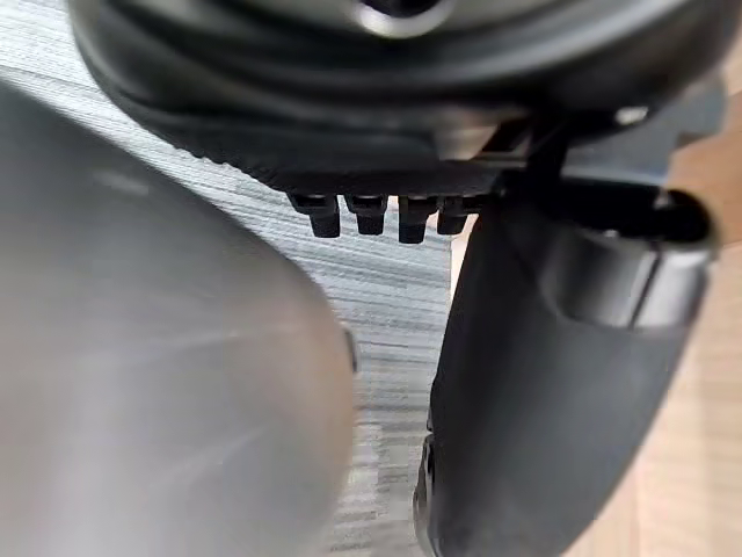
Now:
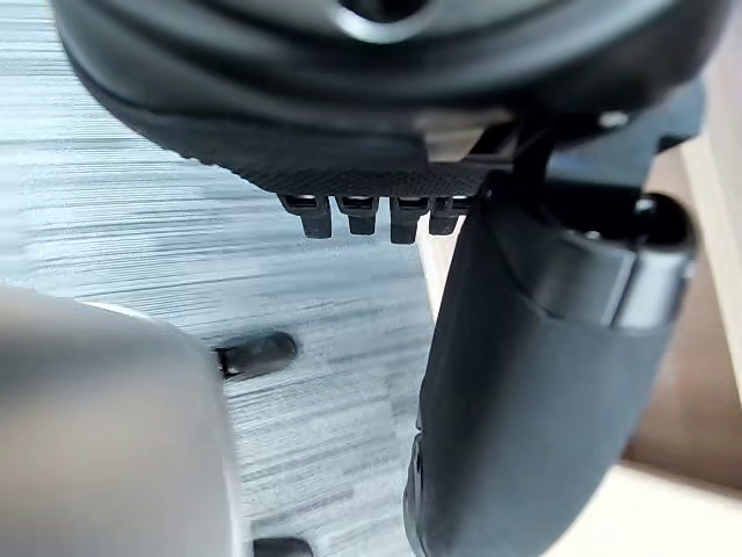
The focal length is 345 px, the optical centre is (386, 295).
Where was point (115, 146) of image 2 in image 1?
hidden
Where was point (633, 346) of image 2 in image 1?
on the gripper
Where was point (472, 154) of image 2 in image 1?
on the gripper
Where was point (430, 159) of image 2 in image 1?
on the gripper
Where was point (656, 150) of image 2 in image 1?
on the gripper
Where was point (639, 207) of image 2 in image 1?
on the gripper
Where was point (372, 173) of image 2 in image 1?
on the gripper
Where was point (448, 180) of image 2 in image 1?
on the gripper
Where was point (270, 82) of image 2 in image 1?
on the gripper
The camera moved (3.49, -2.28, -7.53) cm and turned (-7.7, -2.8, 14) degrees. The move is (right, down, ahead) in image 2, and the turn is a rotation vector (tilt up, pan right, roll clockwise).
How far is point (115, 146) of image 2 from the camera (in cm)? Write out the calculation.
Match in image 1: hidden, so can't triangulate
Depth ≈ 51.7 cm
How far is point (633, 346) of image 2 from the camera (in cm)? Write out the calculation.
Match in image 1: it moves with the camera, so can't triangulate
Depth ≈ 4.2 cm
